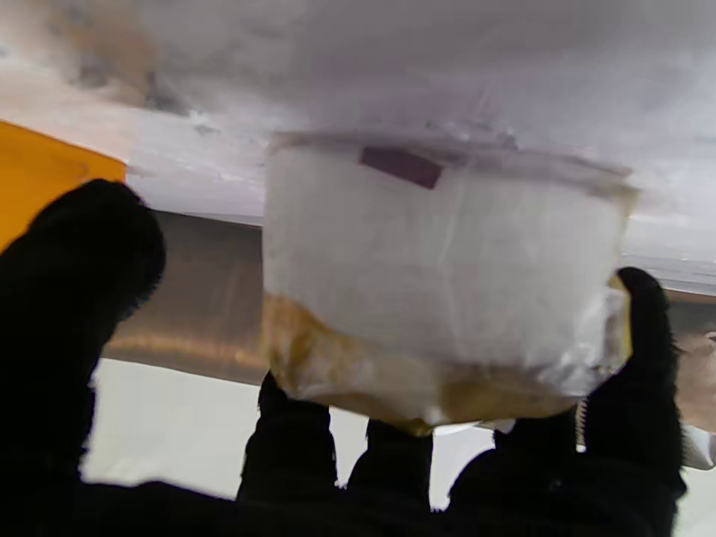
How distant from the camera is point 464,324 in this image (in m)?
0.080

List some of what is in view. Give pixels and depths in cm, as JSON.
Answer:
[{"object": "pack", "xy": [442, 276], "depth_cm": 8.1}]

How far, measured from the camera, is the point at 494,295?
80 millimetres

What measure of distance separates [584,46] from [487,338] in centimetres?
5.1

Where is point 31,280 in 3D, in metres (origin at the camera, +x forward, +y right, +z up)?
(0.063, -0.049, -0.002)

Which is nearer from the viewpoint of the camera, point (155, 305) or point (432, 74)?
point (432, 74)

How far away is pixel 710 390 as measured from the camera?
17.57 inches

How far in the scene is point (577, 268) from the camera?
0.081m

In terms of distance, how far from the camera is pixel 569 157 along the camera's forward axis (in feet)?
0.273

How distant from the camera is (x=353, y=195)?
0.087 metres

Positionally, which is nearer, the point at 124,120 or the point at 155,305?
the point at 124,120

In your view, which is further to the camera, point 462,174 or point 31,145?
point 31,145

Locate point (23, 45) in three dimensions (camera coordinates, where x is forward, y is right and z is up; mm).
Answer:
(81, -64, 43)

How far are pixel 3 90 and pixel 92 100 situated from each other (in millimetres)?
27

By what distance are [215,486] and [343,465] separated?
14.4 centimetres

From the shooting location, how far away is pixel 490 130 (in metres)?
0.081

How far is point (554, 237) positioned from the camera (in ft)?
0.265
